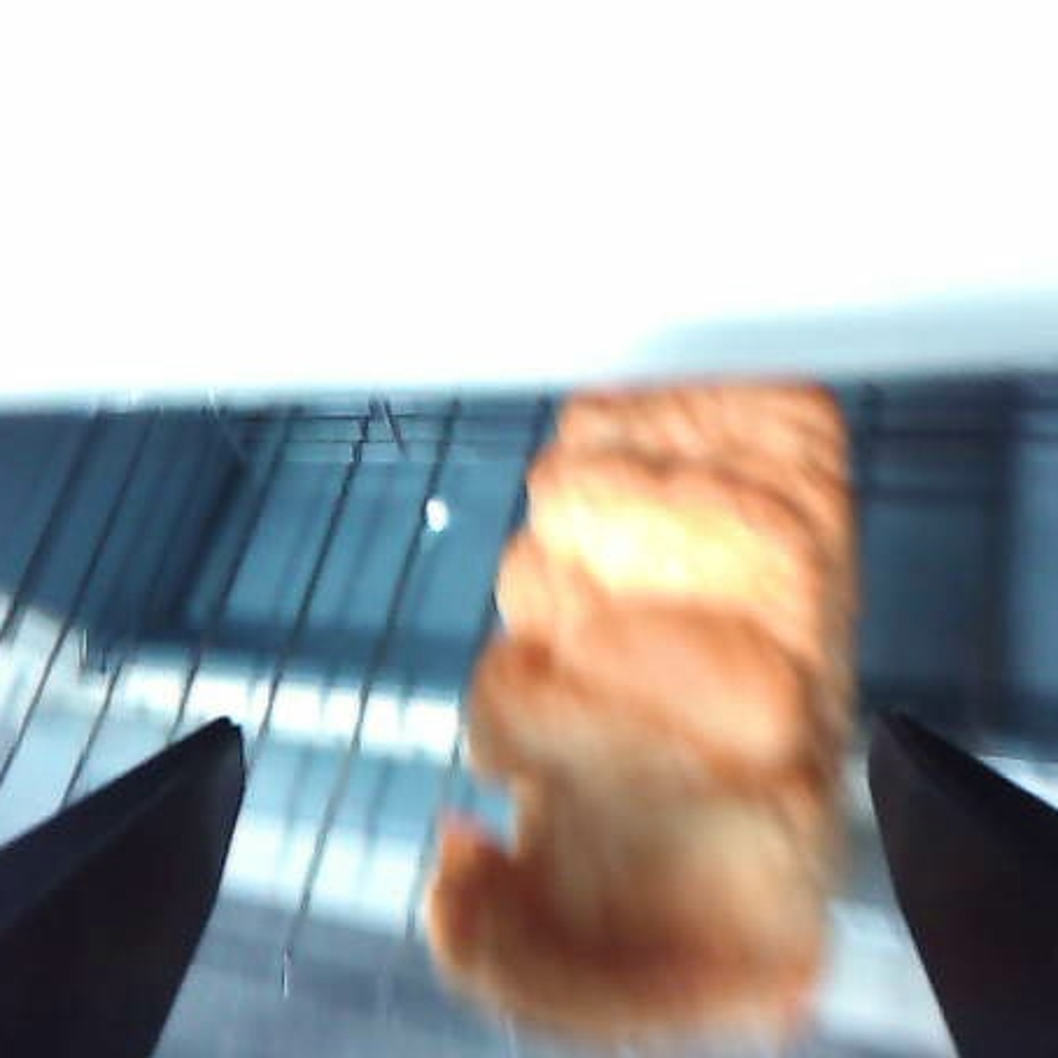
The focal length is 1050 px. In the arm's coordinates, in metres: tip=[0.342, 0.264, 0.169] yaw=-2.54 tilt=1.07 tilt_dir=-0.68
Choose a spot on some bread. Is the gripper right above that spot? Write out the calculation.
Bread: at (665, 709)
Spot straight below the gripper: (626, 798)
Offset right in the picture ≈ 0.006 m
Offset up in the picture ≈ 0.010 m
Picture right, in the arm's axes = (cos(yaw), sin(yaw)) = (cos(-2.54), sin(-2.54)) = (-0.824, -0.566)
Picture up, in the arm's axes = (-sin(yaw), cos(yaw)) = (0.566, -0.824)
Move = offset right * picture right + offset up * picture up = 0.006 * (-0.824, -0.566) + 0.010 * (0.566, -0.824) = (0.001, -0.012) m
Target = tip + move = (0.342, 0.264) + (0.001, -0.012) = (0.343, 0.252) m
Distance to move = sqrt(0.001^2 + (-0.012)^2) = 0.012 m
Lined up (within 0.02 m)? 0.012 < 0.02, so yes
